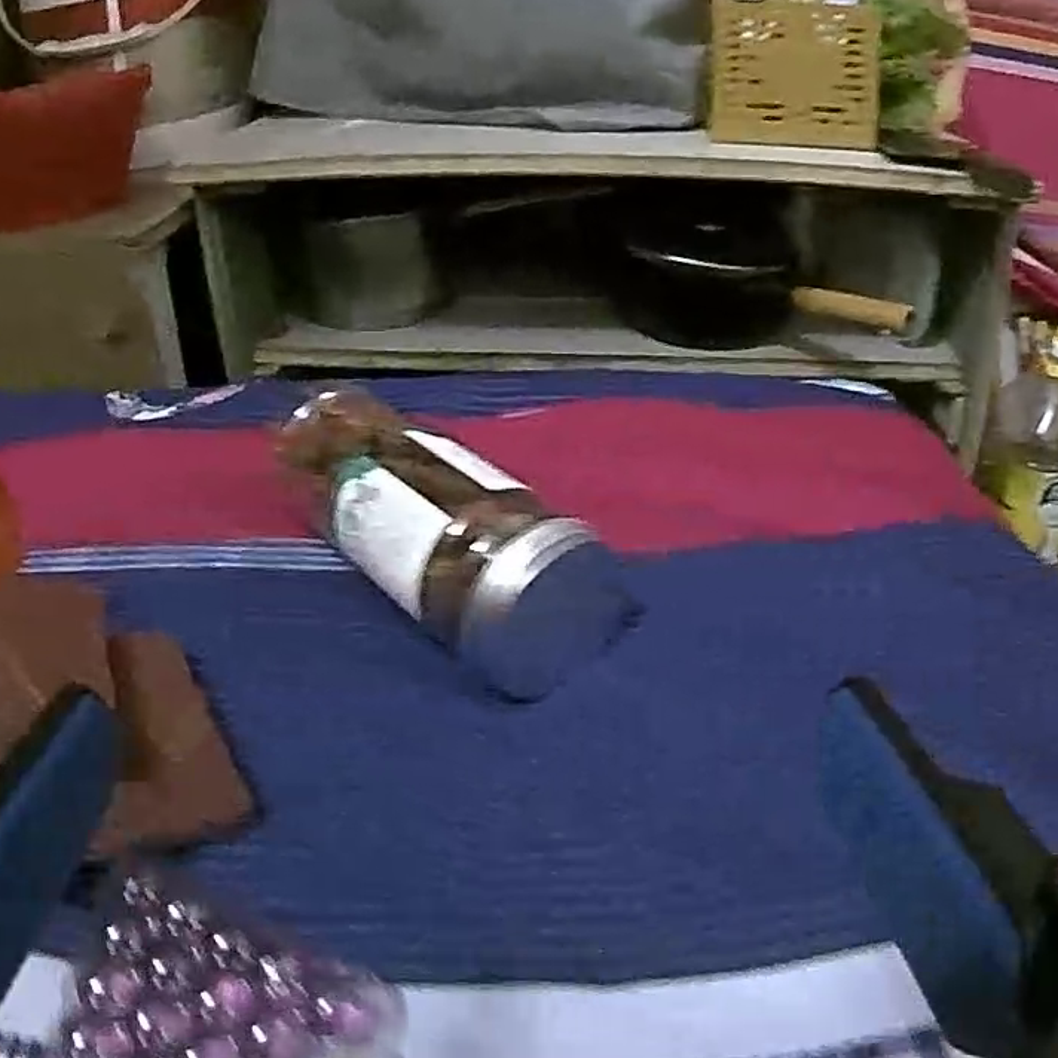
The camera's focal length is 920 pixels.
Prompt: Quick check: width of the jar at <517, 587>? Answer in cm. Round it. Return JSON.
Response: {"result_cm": 5}

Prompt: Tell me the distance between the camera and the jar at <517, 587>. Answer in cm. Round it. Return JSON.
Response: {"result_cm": 26}

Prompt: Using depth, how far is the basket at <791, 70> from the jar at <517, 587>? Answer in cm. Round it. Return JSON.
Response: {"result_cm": 63}

